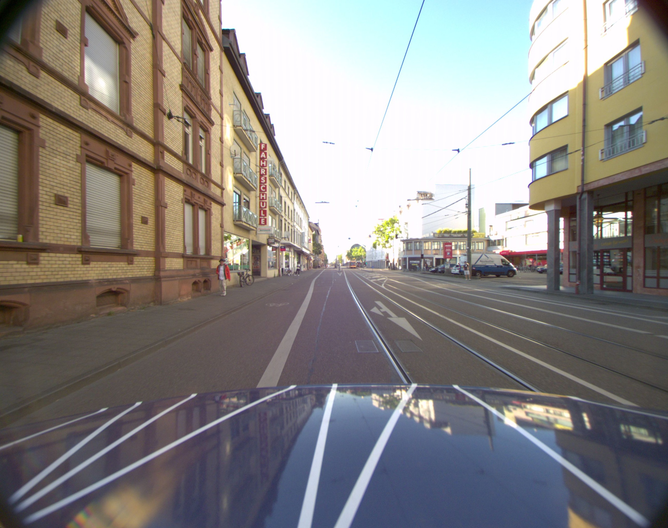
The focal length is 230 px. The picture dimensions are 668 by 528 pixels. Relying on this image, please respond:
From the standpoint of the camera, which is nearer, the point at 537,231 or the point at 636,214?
the point at 636,214

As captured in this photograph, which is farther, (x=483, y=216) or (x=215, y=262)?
(x=483, y=216)

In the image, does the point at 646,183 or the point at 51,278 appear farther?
the point at 646,183

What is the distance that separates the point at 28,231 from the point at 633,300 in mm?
18815

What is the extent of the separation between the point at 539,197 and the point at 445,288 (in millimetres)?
7181

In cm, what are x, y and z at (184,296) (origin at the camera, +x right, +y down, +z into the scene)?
(-577, 114, 899)

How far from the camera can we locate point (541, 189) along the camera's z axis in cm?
1314

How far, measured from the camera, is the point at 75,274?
542cm

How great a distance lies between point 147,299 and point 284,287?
31.6 ft

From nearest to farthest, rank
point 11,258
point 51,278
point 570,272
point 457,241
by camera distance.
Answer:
point 11,258, point 51,278, point 570,272, point 457,241

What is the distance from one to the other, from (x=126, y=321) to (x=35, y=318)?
1.69 metres

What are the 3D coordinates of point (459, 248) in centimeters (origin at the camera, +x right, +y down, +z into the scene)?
(2452, -351, 4627)

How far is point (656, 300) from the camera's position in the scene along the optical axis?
9.55m

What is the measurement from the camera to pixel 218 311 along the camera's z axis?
8.16m

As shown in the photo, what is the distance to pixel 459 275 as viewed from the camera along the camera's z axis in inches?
1018

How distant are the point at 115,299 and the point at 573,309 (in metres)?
14.9

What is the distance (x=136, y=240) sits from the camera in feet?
23.5

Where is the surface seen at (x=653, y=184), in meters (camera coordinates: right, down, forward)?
(14.19, -3.66, 10.47)

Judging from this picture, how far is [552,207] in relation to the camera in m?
12.9

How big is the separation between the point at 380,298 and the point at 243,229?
1031 cm

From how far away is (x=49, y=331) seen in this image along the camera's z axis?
15.8ft

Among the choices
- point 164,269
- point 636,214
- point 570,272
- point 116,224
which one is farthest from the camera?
point 570,272

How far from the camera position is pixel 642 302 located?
357 inches
